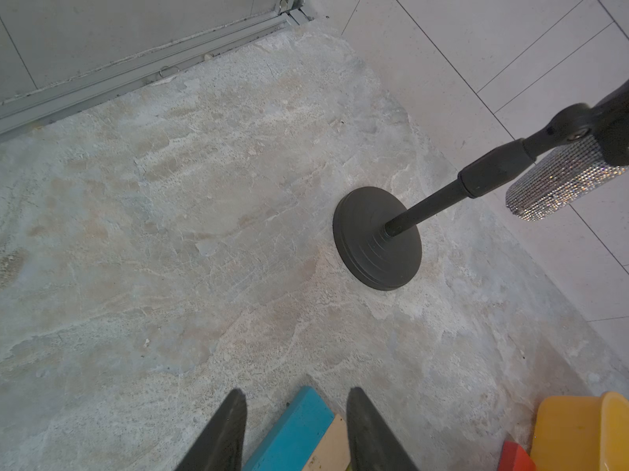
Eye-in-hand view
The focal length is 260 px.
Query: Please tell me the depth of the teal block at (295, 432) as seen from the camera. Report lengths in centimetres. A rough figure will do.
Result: From the viewpoint of this photo, the teal block at (295, 432) is 18 cm away.
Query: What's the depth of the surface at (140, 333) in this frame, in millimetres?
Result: The depth of the surface at (140, 333) is 170 mm.
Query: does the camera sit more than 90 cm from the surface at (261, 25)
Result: No
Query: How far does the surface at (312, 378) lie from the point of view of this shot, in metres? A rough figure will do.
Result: Looking through the camera, the surface at (312, 378) is about 0.21 m away.
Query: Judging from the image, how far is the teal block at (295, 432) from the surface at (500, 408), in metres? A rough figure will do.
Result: A straight line from the teal block at (295, 432) to the surface at (500, 408) would be 0.25 m long.
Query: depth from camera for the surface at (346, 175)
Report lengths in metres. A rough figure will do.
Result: The depth of the surface at (346, 175) is 0.31 m.
